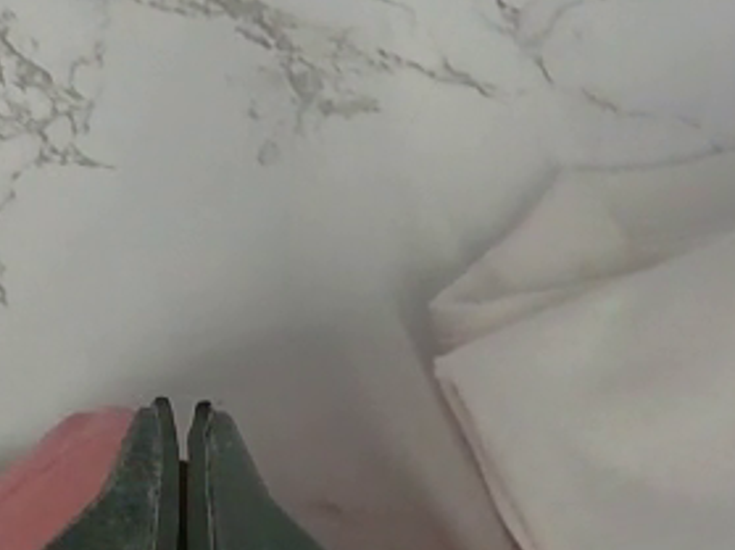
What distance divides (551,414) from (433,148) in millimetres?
84

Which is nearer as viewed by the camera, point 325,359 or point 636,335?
point 636,335

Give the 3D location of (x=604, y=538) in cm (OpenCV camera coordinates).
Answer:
(4.2, 4.8, 19.6)

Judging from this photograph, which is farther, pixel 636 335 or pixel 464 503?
pixel 464 503

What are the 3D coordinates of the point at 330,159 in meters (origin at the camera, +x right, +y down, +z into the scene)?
(-0.010, -0.029, 0.264)

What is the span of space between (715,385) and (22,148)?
0.183 metres

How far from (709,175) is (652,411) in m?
0.073

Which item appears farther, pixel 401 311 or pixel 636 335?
pixel 401 311

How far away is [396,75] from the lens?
0.266m

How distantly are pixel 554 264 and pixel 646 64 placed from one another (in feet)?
0.205

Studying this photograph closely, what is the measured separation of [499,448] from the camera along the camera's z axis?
203mm

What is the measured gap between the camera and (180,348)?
259 mm

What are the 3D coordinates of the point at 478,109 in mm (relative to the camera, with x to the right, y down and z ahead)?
(26, -41, 262)

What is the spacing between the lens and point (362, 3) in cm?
27.1

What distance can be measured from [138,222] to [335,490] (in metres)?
0.086

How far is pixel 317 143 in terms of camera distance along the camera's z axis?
0.870 ft

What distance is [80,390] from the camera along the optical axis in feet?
0.855

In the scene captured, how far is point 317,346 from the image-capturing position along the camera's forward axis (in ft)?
0.839

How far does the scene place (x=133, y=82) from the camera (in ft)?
0.902

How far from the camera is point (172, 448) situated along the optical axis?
4.91 inches

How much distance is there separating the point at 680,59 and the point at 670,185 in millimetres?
32
